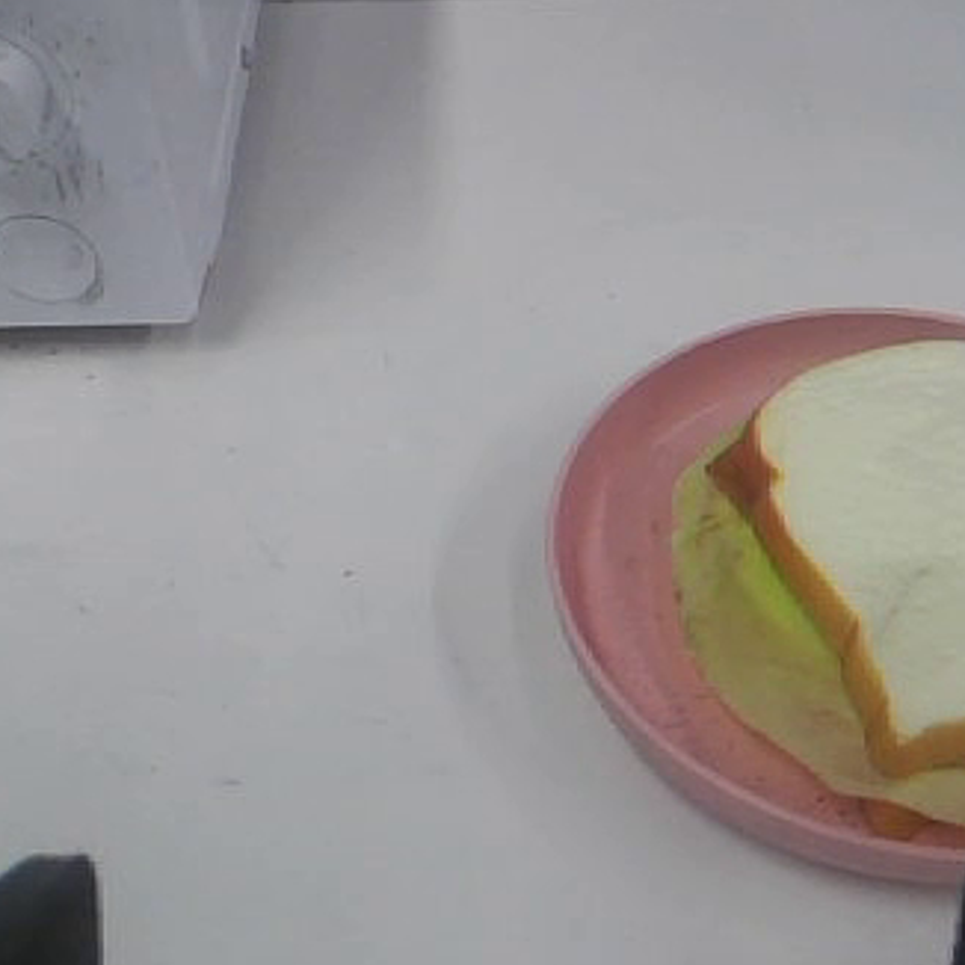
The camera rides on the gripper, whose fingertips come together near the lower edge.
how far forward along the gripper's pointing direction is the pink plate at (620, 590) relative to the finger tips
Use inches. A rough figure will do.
12 in
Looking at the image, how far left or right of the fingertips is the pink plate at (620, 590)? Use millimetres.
right: 35 mm
